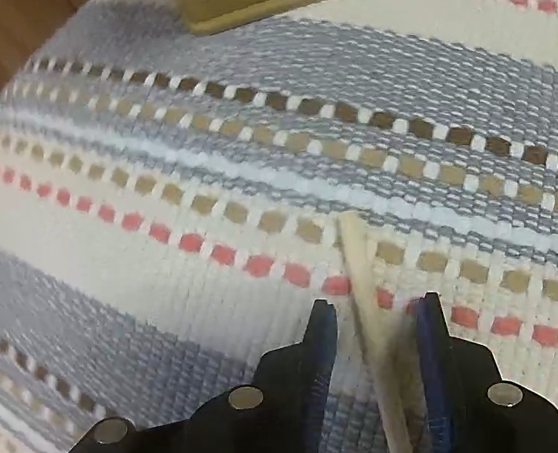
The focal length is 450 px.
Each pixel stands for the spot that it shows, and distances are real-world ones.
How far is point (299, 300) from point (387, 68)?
0.254 ft

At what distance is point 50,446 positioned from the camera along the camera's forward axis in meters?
0.129

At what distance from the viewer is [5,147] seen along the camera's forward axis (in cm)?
16.7

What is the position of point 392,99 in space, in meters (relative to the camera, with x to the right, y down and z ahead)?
(0.034, -0.039, 0.131)

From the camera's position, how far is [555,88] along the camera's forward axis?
0.119 m

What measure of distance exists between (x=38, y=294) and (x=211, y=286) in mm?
70

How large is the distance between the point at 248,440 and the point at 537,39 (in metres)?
0.147

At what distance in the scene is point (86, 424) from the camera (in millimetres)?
128

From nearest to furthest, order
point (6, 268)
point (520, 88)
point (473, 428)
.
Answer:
point (473, 428)
point (520, 88)
point (6, 268)

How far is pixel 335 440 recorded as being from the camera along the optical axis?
0.109 meters

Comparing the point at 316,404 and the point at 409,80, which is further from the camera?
the point at 409,80

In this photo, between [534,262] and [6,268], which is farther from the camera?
[6,268]

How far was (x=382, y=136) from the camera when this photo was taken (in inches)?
5.05

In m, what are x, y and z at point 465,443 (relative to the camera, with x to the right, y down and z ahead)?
(0.031, 0.039, 0.068)

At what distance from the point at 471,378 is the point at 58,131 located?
16.4 cm

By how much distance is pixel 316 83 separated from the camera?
13.8cm

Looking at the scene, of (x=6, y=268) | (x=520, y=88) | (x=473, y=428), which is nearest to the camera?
(x=473, y=428)

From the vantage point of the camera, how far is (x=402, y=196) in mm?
122

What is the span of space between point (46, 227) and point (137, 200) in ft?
0.136

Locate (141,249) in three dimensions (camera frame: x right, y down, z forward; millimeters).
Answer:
(-44, 7, 138)

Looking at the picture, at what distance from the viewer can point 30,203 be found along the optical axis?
15.5 cm

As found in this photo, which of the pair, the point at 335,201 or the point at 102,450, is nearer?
the point at 102,450
